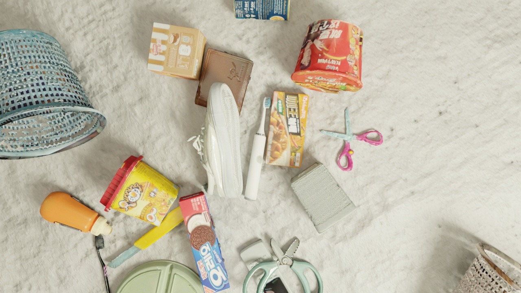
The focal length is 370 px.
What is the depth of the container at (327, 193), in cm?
75.8
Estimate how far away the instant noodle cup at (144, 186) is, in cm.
77.0
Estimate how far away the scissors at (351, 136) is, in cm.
78.4
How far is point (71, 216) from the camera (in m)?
0.77
